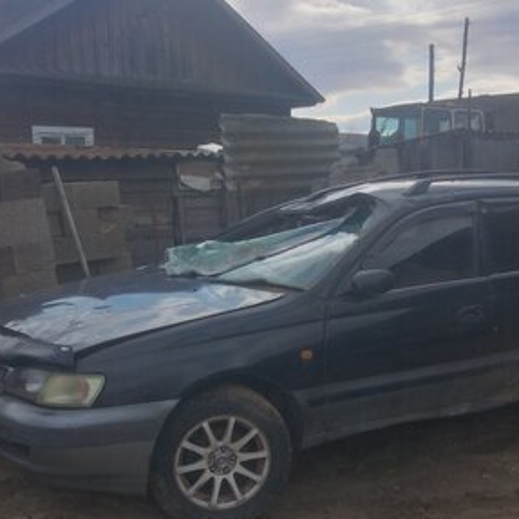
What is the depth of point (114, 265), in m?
7.87
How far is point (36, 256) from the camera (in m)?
6.73
